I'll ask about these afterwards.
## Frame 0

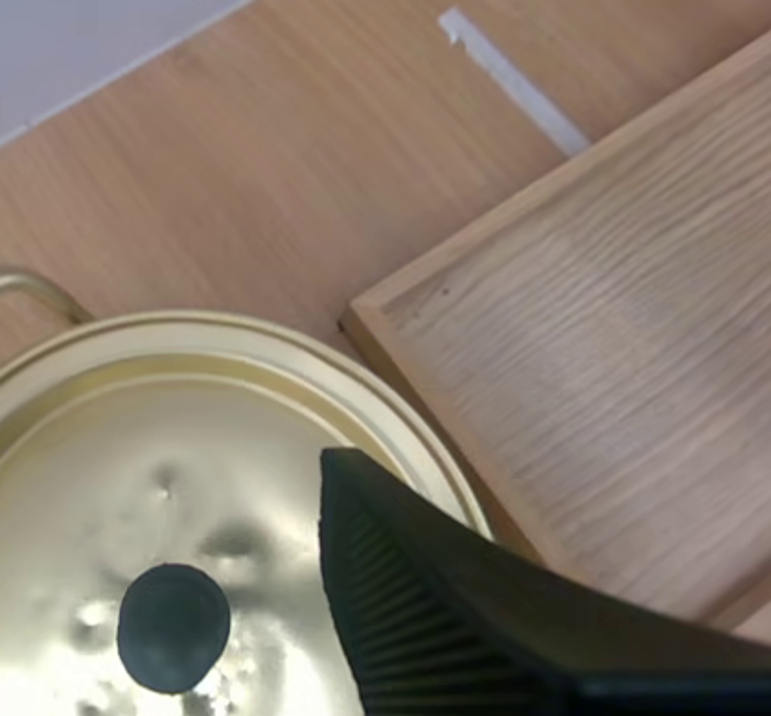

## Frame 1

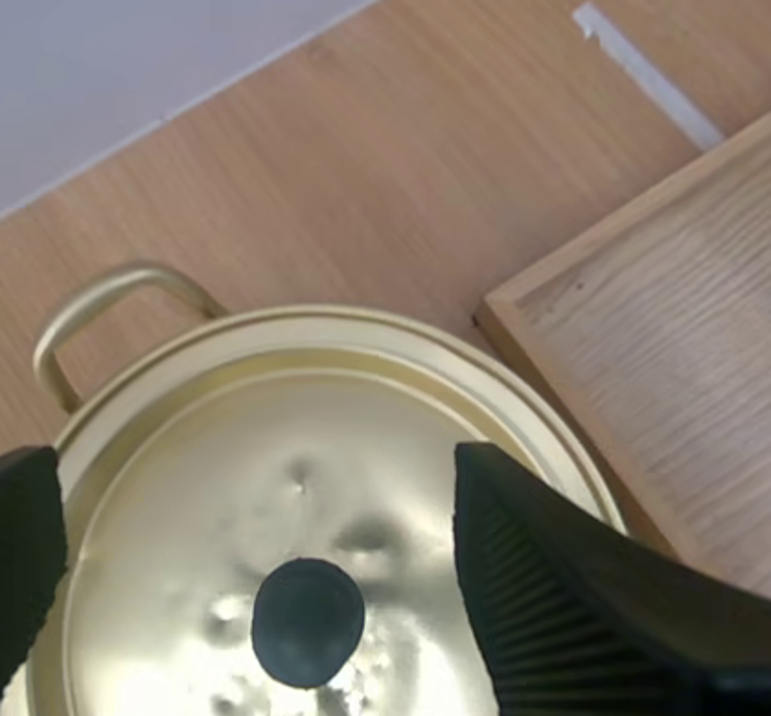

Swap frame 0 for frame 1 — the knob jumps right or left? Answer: Right.
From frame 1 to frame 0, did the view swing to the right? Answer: Yes.
